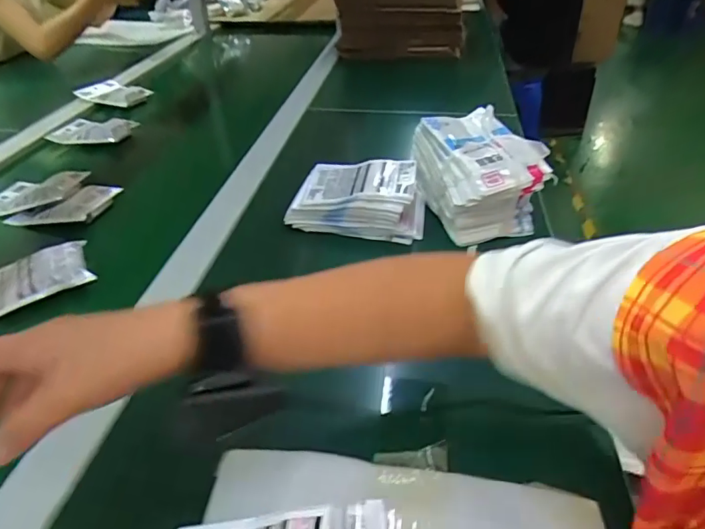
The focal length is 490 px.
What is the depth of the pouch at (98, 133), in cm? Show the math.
Opposite edges: (46, 135), (131, 133)
Actual size ≈ 15.5 cm
Size in the image = sqrt((131 - 46)^2 + (135 - 133)^2) = 85 px
Distance from the camera = focal length * actual size / size in the image = 490 * 15.5 / 85 = 89.4 cm
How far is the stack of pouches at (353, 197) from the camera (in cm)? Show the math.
Opposite edges: (285, 212), (424, 221)
Actual size ≈ 18.3 cm
Size in the image = sqrt((424 - 285)^2 + (221 - 212)^2) = 139 px
Distance from the camera = focal length * actual size / size in the image = 490 * 18.3 / 139 = 64.5 cm
